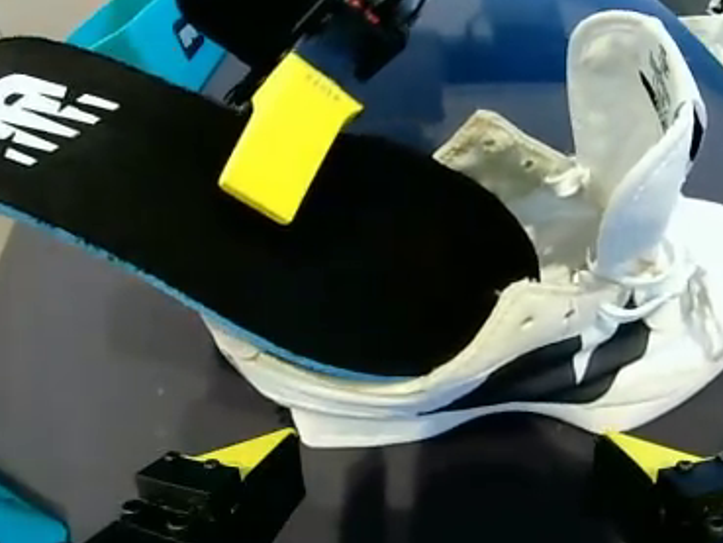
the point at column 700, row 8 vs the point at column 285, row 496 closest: The point at column 285, row 496
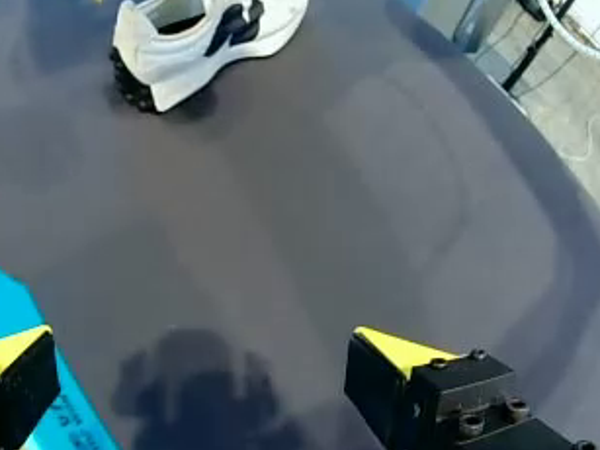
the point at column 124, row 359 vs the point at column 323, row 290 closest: The point at column 124, row 359
